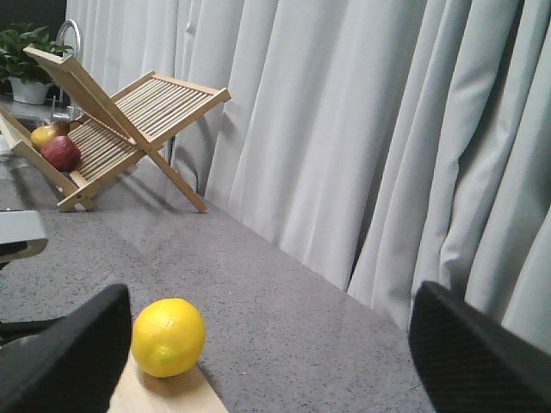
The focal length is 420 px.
Is the surface at <86, 369> farther from the camera than the surface at <515, 240>?
No
Could you estimate how far the surface at <357, 395> is from the camera?
The surface at <357, 395> sits about 17.5 inches away.
Depth to the surface at <424, 397>, please.
The depth is 18.4 inches.
What's the camera depth reading for the surface at <356, 102>?
Close to 26.1 inches.
Find the distance between the surface at <515, 240> and the surface at <86, 369>.
About 19.5 inches, straight-line.
